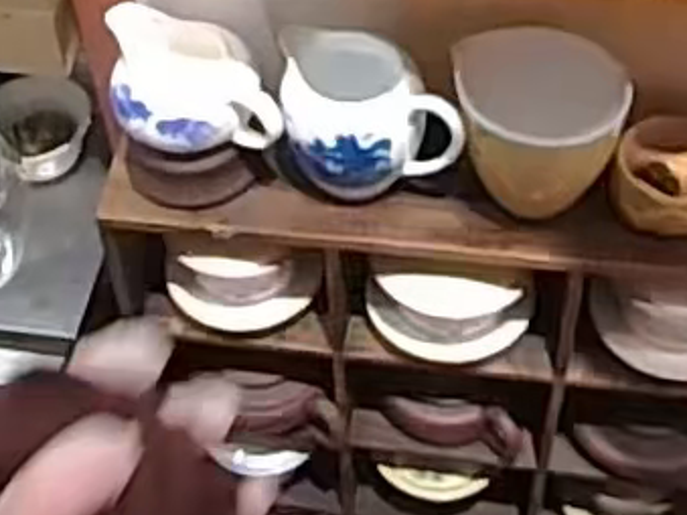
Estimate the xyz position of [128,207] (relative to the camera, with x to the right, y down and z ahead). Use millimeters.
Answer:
(-118, -27, 680)

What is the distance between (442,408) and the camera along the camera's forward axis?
803 mm

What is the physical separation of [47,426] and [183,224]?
1.063 feet

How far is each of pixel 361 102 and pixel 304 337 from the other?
0.648 ft

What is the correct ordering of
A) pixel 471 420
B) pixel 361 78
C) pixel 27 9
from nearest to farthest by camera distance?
pixel 361 78
pixel 27 9
pixel 471 420

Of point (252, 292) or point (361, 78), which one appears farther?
point (252, 292)

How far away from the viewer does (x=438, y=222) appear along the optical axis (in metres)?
0.656

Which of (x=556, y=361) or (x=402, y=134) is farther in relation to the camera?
(x=556, y=361)

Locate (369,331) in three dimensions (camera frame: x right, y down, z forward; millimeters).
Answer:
(15, 44, 740)

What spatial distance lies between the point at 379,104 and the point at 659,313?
0.205 metres

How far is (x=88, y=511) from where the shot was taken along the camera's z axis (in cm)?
35.8

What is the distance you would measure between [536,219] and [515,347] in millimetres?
110

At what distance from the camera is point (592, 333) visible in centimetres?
72.8

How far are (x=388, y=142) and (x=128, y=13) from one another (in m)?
0.156

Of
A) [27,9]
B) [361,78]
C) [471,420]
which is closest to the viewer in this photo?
[361,78]

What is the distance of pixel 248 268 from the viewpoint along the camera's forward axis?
711 mm

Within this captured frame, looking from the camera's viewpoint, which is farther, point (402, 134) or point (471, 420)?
point (471, 420)

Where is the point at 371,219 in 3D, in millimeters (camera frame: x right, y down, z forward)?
(15, -20, 664)

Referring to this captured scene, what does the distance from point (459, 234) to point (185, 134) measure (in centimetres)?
15.1

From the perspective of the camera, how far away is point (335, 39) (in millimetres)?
641

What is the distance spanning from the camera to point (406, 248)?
66.2cm

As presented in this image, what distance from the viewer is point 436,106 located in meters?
0.613

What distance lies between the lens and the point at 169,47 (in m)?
0.636
